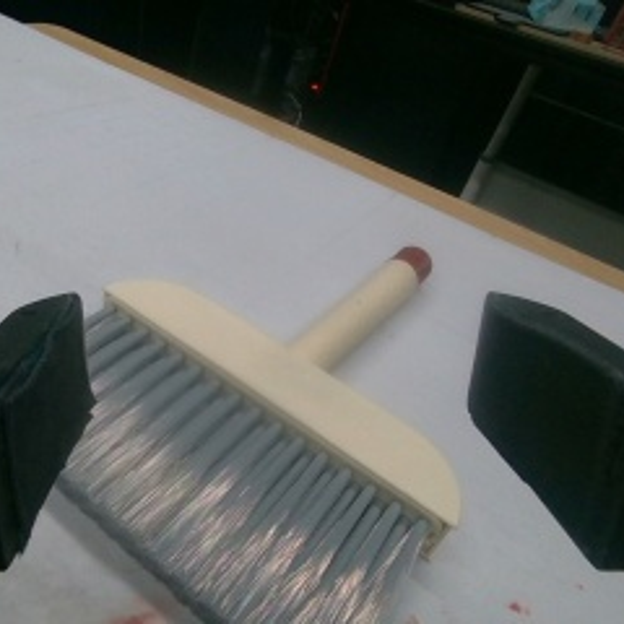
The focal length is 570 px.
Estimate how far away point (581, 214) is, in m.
1.51
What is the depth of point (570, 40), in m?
1.03
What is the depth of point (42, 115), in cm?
42.5
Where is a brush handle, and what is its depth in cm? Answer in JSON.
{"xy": [365, 308], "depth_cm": 27.8}
